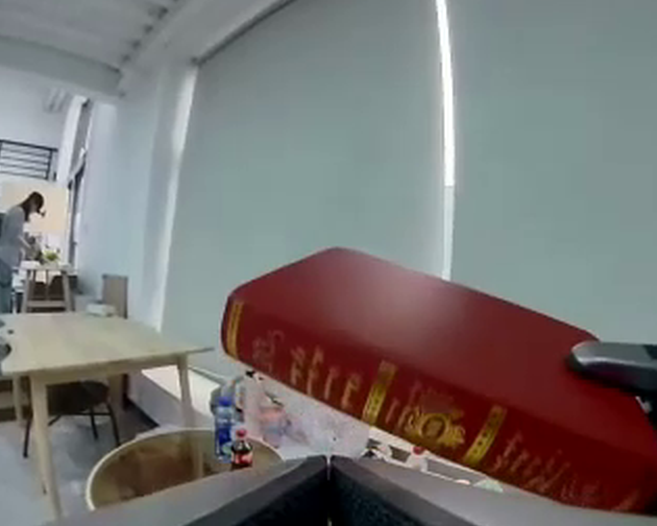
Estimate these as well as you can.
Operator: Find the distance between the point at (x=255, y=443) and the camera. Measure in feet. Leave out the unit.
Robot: 3.3
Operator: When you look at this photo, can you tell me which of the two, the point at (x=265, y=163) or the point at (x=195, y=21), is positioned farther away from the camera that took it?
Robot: point at (x=195, y=21)
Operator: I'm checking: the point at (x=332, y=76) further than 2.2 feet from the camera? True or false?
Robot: True.
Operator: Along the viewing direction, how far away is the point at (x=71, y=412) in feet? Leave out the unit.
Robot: 3.8
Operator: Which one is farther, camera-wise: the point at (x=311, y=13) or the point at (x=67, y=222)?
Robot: point at (x=67, y=222)
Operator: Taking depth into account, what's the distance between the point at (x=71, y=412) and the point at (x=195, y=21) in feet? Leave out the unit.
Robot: 7.9
